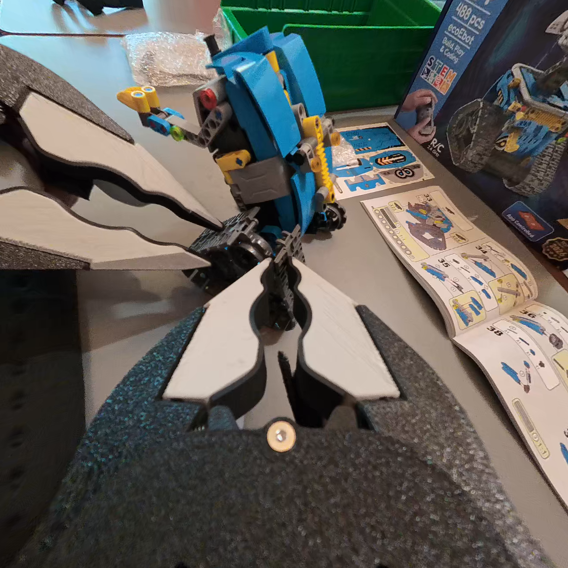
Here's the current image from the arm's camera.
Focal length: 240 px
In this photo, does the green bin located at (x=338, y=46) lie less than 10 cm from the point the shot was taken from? nope
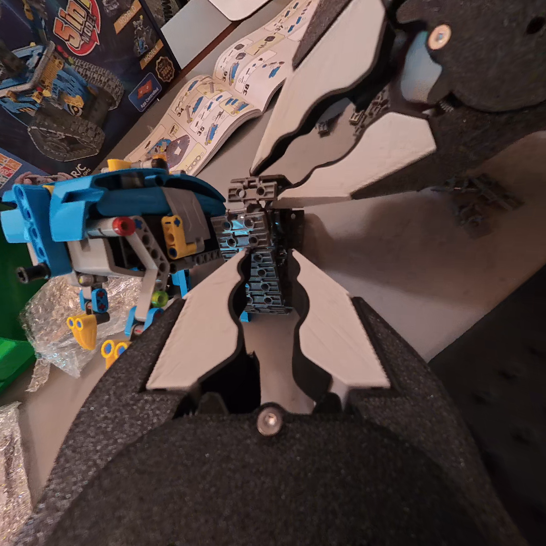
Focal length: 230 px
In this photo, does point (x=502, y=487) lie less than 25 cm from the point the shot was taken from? yep
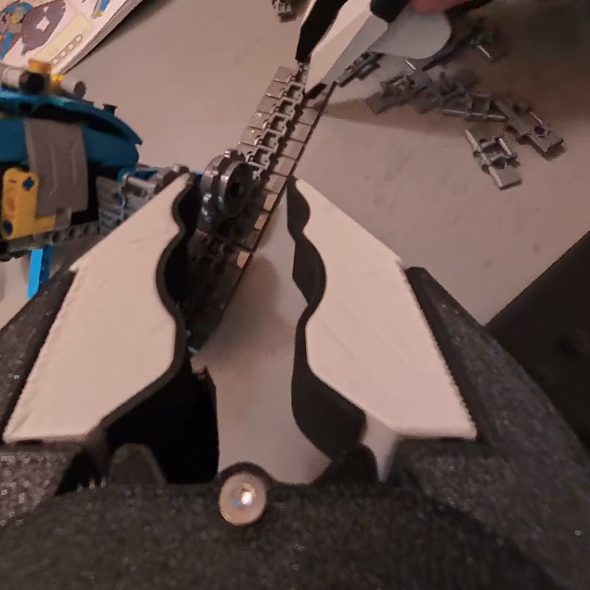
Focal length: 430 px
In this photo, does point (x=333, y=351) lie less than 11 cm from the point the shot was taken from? yep
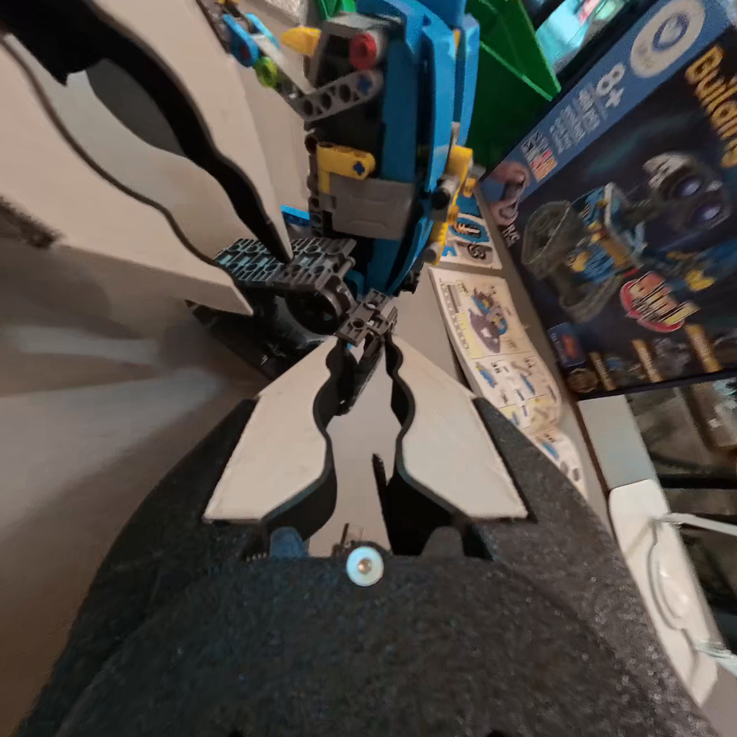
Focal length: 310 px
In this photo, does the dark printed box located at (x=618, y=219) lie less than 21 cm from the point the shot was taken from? nope
